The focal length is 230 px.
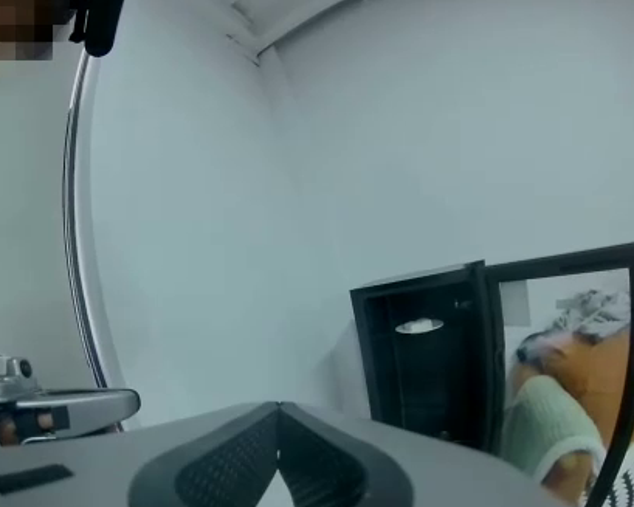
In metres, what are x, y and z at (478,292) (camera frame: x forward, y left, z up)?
(0.516, -0.393, -0.082)

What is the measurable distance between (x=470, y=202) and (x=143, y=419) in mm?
1366

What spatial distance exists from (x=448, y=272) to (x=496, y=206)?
1.958 ft

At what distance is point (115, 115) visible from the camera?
19.42 inches

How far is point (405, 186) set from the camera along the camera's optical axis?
1095 mm

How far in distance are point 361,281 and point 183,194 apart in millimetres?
880

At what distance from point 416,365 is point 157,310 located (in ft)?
3.101

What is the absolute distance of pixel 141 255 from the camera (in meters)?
0.485

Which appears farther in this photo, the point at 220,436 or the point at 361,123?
the point at 361,123

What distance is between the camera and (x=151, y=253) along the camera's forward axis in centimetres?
50.9

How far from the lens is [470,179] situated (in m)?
0.971

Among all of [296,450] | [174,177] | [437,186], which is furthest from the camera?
[437,186]

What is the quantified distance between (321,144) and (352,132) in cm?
17.9

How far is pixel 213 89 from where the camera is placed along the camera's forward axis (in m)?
0.926

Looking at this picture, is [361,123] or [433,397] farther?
[361,123]

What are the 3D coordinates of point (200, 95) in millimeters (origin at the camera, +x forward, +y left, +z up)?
(839, 461, 682)

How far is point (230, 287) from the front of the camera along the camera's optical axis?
0.714m

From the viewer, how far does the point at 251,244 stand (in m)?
0.872

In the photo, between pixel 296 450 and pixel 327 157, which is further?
pixel 327 157

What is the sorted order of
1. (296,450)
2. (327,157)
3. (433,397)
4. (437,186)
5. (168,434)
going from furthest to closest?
(327,157) → (437,186) → (433,397) → (296,450) → (168,434)

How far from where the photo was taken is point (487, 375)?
478 mm

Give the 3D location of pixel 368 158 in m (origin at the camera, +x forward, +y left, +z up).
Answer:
(1.168, -0.260, 0.478)

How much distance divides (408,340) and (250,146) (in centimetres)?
110.3
